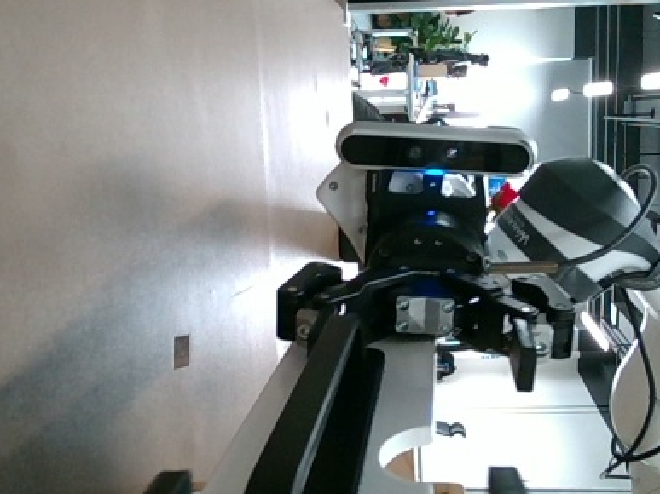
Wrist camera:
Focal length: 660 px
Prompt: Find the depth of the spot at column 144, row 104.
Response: Roughly 454 mm from the viewpoint.

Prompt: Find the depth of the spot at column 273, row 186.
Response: Roughly 800 mm from the viewpoint.

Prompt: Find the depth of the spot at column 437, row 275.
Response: Roughly 365 mm from the viewpoint.

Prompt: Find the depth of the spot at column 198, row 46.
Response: Roughly 561 mm from the viewpoint.

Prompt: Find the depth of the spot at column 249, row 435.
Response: Roughly 248 mm from the viewpoint.

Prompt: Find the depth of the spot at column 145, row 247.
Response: Roughly 453 mm from the viewpoint.

